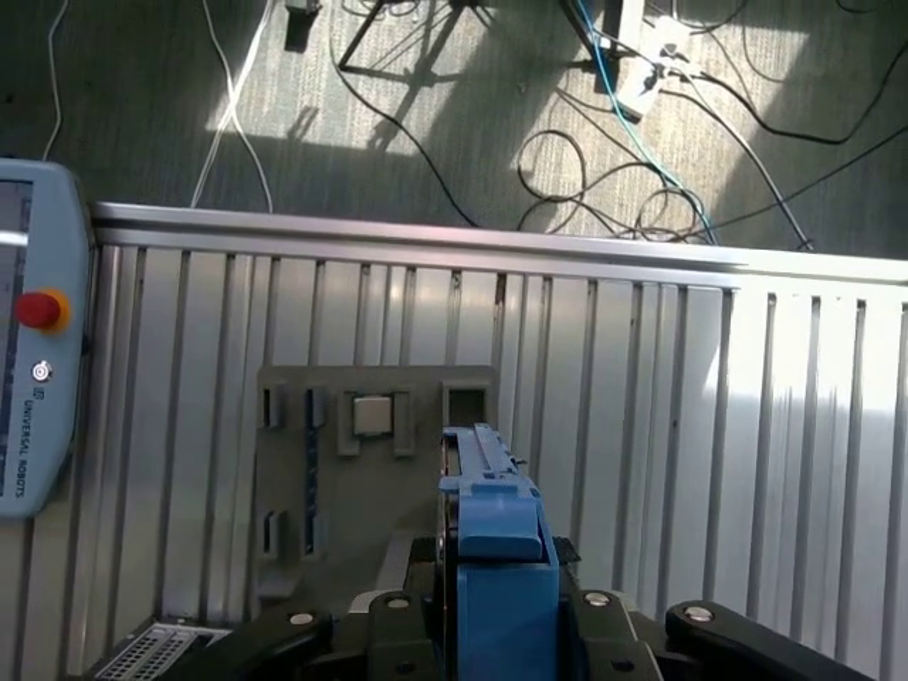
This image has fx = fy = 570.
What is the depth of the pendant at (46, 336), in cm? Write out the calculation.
Physical size ≈ 28.0 cm
Opposite edges: (46, 163), (46, 500)
Size in the image = 500 - 163 = 337 px
Distance from the camera = focal length × physical size / size in the image = 570 × 28.0 / 337 = 47.4 cm
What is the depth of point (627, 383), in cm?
49.5
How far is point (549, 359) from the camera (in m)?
0.49
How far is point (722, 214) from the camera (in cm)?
135.5
